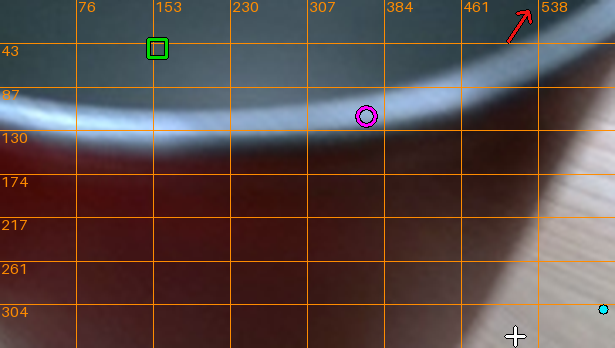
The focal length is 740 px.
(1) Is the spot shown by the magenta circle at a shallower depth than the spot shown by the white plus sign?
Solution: yes
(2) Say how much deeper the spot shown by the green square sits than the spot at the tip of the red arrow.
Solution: 23 mm
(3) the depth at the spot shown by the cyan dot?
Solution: 195 mm
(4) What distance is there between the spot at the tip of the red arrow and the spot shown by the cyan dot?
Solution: 110 mm
